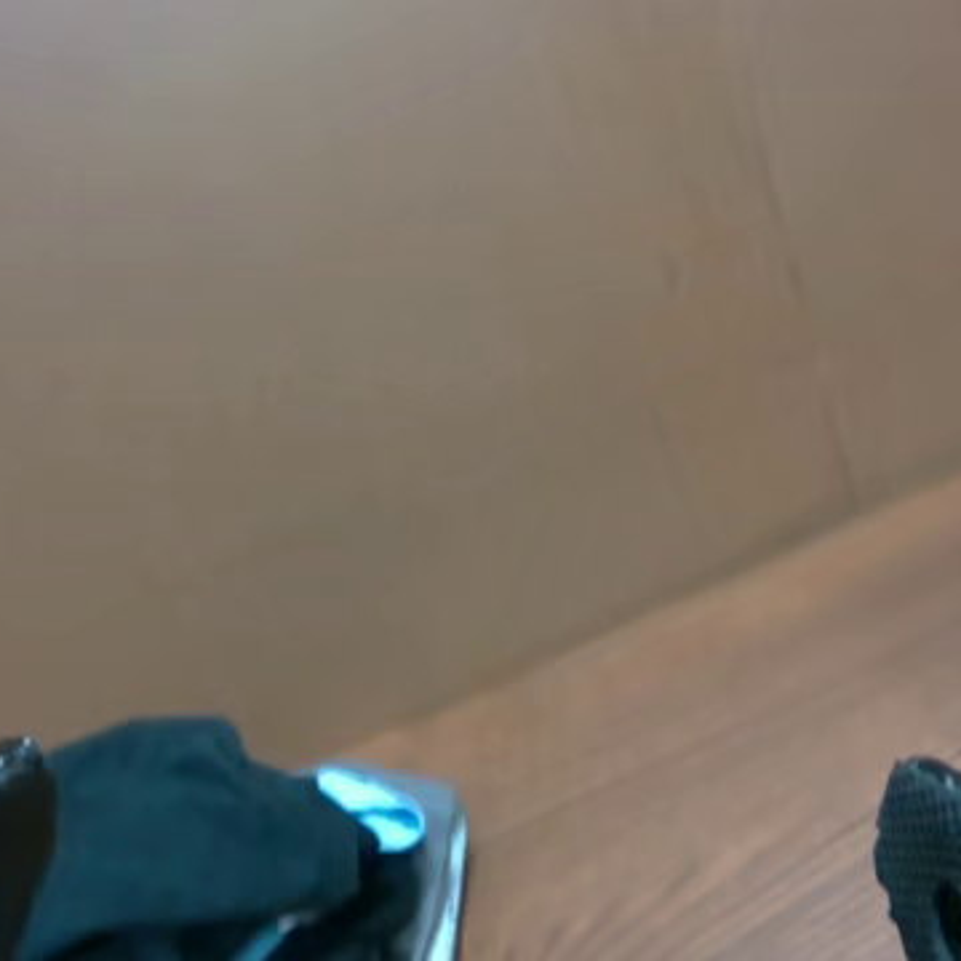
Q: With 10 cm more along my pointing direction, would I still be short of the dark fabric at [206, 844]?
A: Yes.
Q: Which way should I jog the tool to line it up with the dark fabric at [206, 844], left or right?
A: Left.
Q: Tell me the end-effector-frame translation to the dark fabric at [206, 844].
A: 11.8 cm to the left; 24.1 cm down; 20.2 cm forward.
